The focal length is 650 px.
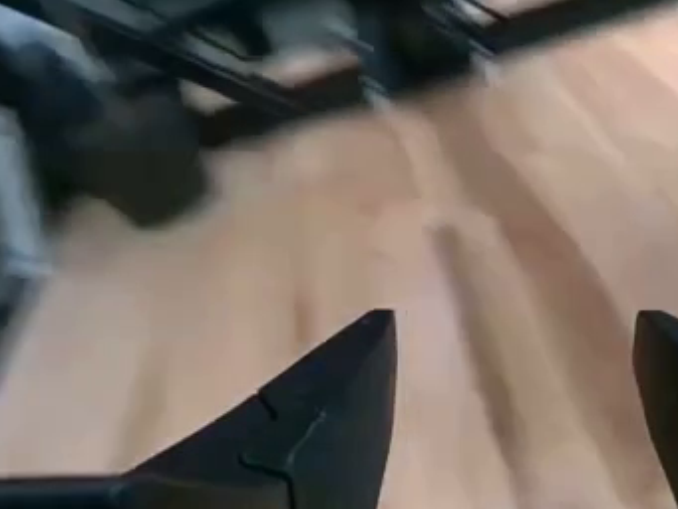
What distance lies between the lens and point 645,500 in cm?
26.5

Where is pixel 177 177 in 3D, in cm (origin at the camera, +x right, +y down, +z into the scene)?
(-13.2, -6.5, 57.6)

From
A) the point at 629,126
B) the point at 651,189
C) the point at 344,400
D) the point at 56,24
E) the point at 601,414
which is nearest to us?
the point at 344,400

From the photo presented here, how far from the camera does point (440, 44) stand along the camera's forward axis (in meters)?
0.600

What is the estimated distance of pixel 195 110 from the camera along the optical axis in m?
0.695

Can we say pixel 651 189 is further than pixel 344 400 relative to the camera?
Yes

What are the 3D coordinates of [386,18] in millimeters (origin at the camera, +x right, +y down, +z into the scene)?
(45, -218, 590)

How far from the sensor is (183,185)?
580 mm

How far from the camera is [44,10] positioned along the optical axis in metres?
0.575

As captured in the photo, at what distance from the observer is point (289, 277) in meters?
0.473

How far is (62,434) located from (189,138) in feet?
0.843

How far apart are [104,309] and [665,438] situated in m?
0.489

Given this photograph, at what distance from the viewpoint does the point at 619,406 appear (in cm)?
30.1

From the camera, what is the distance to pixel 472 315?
38.1cm

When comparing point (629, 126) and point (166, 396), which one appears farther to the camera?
point (629, 126)

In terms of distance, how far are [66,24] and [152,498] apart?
24.46 inches

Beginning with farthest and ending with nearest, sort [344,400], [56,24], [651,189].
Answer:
[56,24] → [651,189] → [344,400]

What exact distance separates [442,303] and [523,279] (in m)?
0.053

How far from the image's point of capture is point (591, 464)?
287 mm

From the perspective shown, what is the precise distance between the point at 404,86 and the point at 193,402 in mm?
360

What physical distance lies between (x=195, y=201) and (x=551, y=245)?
1.066ft

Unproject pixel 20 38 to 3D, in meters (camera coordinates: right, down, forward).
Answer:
(-0.260, -0.181, 0.588)

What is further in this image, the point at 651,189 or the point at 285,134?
the point at 285,134
